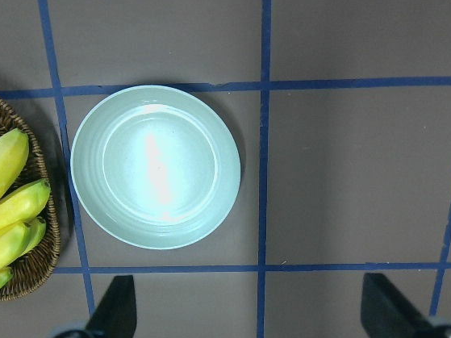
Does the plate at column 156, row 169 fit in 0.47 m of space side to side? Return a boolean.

True

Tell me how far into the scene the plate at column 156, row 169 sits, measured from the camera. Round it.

0.45 m.

